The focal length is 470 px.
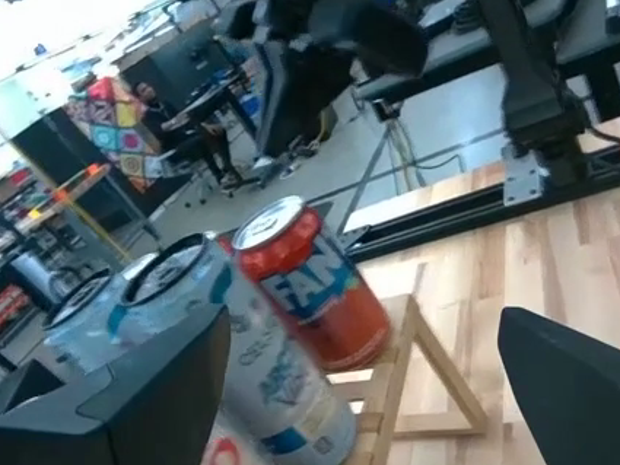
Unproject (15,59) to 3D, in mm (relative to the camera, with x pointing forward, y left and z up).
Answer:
(4538, 2788, 1642)

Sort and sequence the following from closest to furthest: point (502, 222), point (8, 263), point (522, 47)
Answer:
1. point (522, 47)
2. point (502, 222)
3. point (8, 263)

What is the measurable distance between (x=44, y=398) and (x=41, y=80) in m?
5.441

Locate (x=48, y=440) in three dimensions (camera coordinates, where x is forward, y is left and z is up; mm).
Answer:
(47, 26, -21)

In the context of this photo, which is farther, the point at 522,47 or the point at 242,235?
the point at 522,47

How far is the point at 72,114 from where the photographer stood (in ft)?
15.140

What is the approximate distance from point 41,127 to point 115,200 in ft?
3.101

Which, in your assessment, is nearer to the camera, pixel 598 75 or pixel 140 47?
pixel 598 75

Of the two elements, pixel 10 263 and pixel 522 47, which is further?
pixel 10 263

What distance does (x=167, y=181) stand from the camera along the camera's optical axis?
16.655ft

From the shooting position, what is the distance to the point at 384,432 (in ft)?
0.942

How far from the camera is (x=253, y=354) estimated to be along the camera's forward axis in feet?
0.775

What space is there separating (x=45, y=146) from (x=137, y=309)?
4906 millimetres

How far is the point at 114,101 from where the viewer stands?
4.773m

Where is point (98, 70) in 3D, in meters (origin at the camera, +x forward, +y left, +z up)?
(4.919, 2.172, 1.663)

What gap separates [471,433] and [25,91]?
205.32 inches

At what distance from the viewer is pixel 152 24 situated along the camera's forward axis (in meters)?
4.962

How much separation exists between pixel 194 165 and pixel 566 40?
4444mm

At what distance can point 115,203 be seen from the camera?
452.7cm

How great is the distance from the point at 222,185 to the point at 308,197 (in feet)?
5.105

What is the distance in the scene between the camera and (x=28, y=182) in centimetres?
421.1

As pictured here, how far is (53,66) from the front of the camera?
469.0 centimetres

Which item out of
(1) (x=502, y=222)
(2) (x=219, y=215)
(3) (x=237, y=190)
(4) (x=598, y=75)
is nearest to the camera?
(1) (x=502, y=222)
